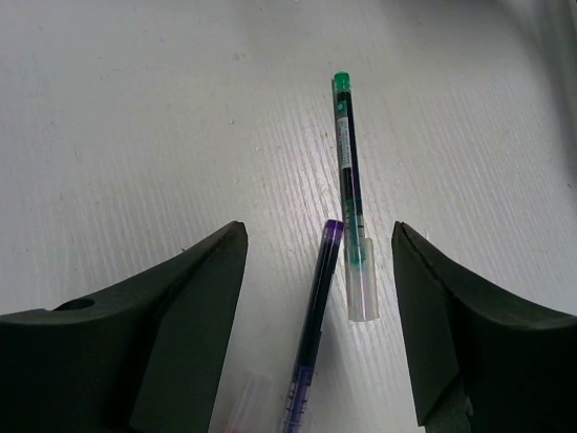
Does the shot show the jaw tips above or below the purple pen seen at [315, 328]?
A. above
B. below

A

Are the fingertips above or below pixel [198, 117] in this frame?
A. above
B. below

B

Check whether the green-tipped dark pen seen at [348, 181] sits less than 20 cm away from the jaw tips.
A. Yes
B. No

A

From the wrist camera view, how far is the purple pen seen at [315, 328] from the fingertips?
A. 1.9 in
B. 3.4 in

B

